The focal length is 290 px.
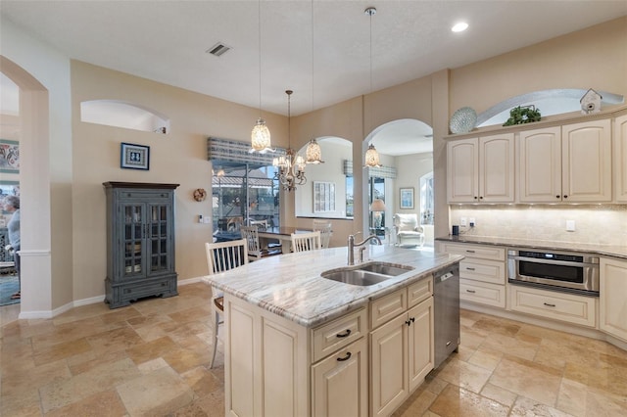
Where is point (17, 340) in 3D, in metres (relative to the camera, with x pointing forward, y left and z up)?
(3.07, 3.08, -1.37)

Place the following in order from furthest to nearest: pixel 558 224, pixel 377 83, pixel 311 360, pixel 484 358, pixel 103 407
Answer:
1. pixel 377 83
2. pixel 558 224
3. pixel 484 358
4. pixel 103 407
5. pixel 311 360

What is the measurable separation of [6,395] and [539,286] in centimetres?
495

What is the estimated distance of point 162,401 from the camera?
2.12 meters

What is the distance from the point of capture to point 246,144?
18.8 feet

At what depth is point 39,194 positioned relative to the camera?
3.66 m

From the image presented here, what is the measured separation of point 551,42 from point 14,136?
362 inches

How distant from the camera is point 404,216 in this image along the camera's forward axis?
941 cm

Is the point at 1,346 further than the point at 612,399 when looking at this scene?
Yes

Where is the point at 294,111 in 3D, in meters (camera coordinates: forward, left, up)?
(6.26, 0.41, 2.07)

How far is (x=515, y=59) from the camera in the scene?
12.3 feet

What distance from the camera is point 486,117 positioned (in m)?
4.05

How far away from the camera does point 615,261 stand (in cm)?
279

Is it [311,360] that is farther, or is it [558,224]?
[558,224]

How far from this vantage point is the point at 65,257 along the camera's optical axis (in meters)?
3.87

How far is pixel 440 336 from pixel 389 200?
8.71 meters

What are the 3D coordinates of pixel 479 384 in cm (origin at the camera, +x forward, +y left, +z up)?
(229, -129, -137)

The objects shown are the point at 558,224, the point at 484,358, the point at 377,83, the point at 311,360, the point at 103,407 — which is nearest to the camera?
the point at 311,360

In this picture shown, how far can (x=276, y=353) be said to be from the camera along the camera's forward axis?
1.48 meters

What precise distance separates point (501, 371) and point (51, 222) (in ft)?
16.9

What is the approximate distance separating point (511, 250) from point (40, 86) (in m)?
5.92

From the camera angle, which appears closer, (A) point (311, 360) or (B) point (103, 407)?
(A) point (311, 360)

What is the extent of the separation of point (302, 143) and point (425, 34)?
3486mm
